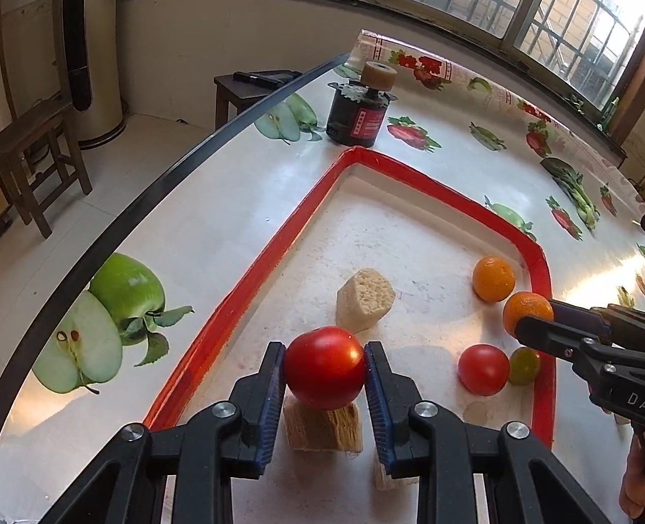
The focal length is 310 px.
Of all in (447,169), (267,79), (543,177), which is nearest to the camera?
(447,169)

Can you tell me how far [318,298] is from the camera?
190 millimetres

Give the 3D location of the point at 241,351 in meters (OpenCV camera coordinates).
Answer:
(-0.044, 0.048, 0.158)

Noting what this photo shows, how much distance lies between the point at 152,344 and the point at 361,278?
0.395 ft

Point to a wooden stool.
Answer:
[35, 152]

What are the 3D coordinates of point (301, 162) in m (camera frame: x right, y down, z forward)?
(-0.019, -0.090, 0.273)

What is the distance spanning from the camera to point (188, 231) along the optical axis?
0.185 metres

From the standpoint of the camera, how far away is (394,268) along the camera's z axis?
0.218m

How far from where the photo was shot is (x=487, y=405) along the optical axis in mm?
165

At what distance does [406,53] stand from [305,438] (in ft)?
1.750

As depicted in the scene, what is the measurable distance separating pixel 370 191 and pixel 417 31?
116.4cm

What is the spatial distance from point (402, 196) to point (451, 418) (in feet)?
0.741

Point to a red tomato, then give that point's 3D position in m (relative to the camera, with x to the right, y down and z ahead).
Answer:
(325, 366), at (0.001, 0.036, 0.104)

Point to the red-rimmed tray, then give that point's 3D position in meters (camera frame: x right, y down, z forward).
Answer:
(259,273), at (-0.034, 0.006, 0.165)

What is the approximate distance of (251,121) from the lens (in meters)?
0.266

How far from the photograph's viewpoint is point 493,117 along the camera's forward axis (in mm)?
501

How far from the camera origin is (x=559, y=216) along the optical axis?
1.180ft

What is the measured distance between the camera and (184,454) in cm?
5.8

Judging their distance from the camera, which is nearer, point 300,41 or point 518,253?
point 518,253

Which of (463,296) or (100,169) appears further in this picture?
(100,169)
